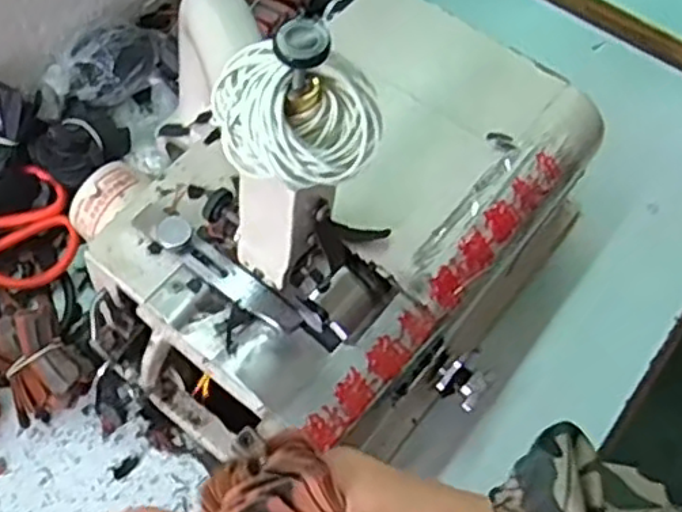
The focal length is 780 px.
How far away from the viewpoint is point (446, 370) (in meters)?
0.599

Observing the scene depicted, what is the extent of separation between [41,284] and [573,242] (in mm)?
471

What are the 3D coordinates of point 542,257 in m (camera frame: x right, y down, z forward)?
(0.173, 0.001, 0.705)

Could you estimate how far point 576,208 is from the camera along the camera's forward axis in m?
0.725

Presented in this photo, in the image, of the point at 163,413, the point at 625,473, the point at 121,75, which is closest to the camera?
the point at 625,473

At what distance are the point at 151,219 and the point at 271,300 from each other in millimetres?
104

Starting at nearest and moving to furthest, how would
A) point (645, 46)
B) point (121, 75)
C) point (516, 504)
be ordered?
point (516, 504) < point (121, 75) < point (645, 46)

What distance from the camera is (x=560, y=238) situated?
0.712m

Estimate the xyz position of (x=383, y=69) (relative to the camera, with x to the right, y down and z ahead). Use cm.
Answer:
(3.1, -13.9, 58.6)

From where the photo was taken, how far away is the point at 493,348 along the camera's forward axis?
65.9 cm

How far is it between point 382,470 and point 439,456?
0.244 m

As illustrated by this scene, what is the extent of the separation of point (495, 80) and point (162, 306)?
0.994ft

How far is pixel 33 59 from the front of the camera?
0.624m

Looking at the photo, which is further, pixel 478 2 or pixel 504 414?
pixel 478 2

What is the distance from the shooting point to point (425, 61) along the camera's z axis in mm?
602

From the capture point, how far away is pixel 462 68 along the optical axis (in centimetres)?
60.6

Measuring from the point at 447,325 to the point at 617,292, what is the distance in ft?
0.817

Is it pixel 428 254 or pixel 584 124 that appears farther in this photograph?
pixel 584 124

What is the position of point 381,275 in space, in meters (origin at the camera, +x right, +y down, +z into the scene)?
(0.025, 0.012, 0.520)

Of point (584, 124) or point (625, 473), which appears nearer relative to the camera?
point (625, 473)

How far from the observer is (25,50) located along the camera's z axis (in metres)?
0.613

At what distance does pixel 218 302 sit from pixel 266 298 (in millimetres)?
36

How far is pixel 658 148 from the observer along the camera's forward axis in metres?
0.760
